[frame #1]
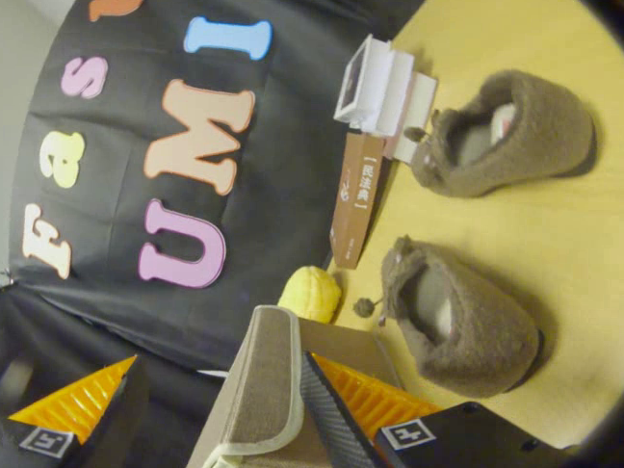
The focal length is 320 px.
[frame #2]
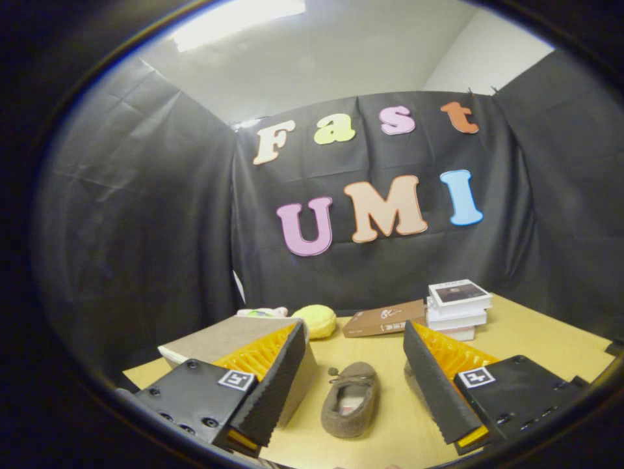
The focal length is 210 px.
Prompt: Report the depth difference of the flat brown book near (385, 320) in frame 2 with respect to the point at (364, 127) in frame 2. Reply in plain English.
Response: That's about -46.5 cm.

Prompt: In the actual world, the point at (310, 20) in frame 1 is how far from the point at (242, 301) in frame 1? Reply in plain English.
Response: They're about 112.4 cm apart.

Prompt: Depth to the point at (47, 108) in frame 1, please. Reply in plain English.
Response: Maybe 85.0 cm.

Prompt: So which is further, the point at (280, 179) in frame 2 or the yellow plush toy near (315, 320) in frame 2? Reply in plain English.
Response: The point at (280, 179) in frame 2 is further.

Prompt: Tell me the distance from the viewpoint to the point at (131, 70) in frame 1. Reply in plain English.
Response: Approximately 84.9 cm.

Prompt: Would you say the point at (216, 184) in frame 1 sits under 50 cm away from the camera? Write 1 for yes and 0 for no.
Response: 0

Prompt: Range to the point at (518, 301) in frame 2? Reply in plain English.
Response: The point at (518, 301) in frame 2 sits about 66.6 cm away.

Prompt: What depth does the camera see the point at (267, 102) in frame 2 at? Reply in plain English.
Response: Somewhere near 119.4 cm.

